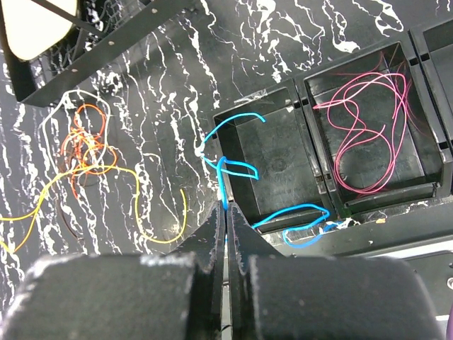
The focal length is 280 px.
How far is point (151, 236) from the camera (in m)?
0.504
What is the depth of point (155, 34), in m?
0.497
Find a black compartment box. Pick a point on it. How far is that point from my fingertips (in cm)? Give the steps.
Where the fingertips would meet: pixel (225, 209), depth ≈ 14.9 cm
Black compartment box: pixel (423, 168), depth ≈ 33.8 cm
Forward = object depth − fingertip depth = 33.8 − 14.9 = 18.9 cm
Right of the fingertips ≈ 24.1 cm
Down from the fingertips ≈ -2.5 cm
Distance = √(forward² + right² + down²) = √(18.9² + 24.1² + (-2.5)²) = 30.7 cm
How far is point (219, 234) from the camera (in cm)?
10.3
